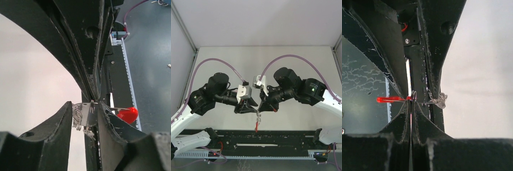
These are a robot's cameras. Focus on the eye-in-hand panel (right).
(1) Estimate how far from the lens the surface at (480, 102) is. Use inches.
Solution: 16.8 in.
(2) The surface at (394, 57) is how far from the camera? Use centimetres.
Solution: 11.5 cm.
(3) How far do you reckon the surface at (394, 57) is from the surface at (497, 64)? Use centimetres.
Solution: 37.5 cm.
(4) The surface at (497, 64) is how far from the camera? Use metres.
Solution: 0.428 m.
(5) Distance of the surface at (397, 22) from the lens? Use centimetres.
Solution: 12.4 cm.
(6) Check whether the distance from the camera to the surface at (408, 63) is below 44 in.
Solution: Yes.
